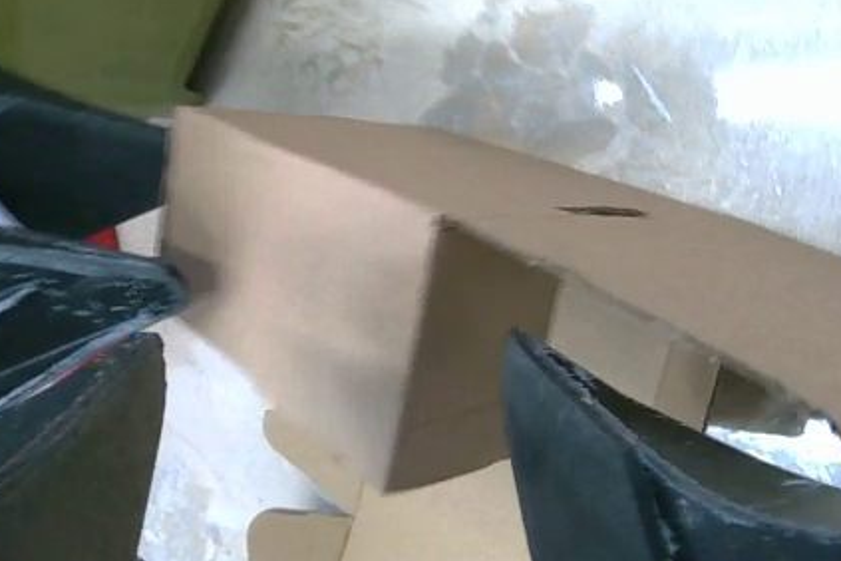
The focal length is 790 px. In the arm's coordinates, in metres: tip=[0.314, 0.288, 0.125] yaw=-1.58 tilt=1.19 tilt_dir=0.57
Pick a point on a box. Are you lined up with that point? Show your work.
Box: at (366, 261)
Where the gripper would land if lowered straight down: (367, 346)
Gap right in the image: about 0.002 m
Gap up in the image: about 0.017 m
Image right, in the arm's axes = (cos(yaw), sin(yaw)) = (cos(-1.58), sin(-1.58)) = (-0.009, -1.000)
Image up, in the arm's axes = (-sin(yaw), cos(yaw)) = (1.000, -0.009)
Move = gap right * image right + gap up * image up = 0.002 * (-0.009, -1.000) + 0.017 * (1.000, -0.009) = (0.017, -0.002) m
New position = tip + move = (0.314, 0.288) + (0.017, -0.002) = (0.331, 0.286) m
Length of the move = sqrt(0.017^2 + (-0.002)^2) = 0.017 m
Lined up (within 0.02 m)? 0.017 < 0.02, so yes
